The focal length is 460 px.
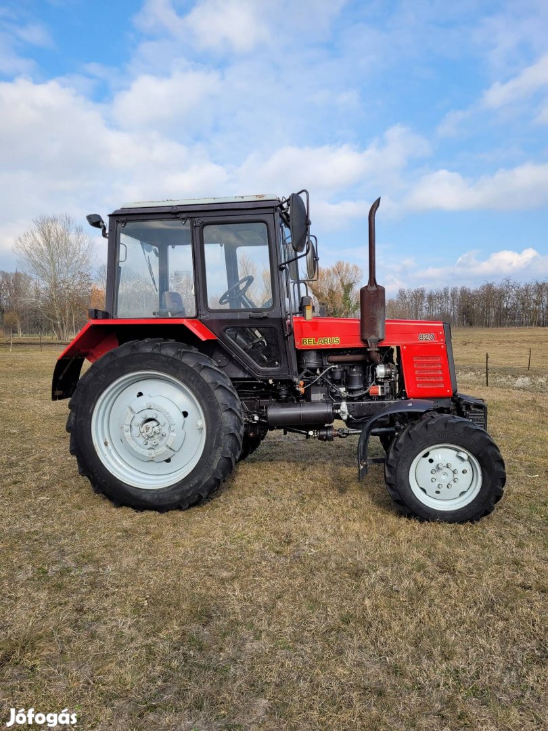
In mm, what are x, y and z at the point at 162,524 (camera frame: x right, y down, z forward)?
(-828, 1185, 3408)

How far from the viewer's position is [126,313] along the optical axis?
3.93m

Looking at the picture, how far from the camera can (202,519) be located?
3508 mm

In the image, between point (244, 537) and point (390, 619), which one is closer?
point (390, 619)

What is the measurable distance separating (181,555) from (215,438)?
0.90 meters

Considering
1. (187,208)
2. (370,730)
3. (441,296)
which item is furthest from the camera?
(441,296)

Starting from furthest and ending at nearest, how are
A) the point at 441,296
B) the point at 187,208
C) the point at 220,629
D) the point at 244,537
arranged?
the point at 441,296 → the point at 187,208 → the point at 244,537 → the point at 220,629

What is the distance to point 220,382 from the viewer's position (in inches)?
142

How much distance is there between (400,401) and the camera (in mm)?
3809

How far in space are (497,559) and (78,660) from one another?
2.38 m

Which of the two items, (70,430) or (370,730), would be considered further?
(70,430)

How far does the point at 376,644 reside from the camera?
211cm

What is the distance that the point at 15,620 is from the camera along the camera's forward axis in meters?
2.29

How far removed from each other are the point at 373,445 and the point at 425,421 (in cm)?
252

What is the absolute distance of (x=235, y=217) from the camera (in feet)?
12.4

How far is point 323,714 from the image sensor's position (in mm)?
1753

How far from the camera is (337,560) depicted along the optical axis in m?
2.85

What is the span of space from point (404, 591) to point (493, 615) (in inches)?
17.3

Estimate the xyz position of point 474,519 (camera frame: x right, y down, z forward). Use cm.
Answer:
(145, 111, 331)

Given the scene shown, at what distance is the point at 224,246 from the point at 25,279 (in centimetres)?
4934

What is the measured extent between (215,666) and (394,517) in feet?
6.07

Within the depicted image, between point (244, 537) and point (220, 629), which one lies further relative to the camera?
point (244, 537)

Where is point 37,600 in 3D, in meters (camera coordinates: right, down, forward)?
(-1.27, 1.26, 2.47)
